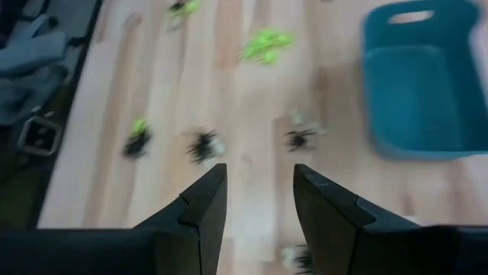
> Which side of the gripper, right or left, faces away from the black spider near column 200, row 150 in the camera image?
right
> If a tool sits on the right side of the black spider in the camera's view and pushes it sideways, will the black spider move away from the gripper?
yes
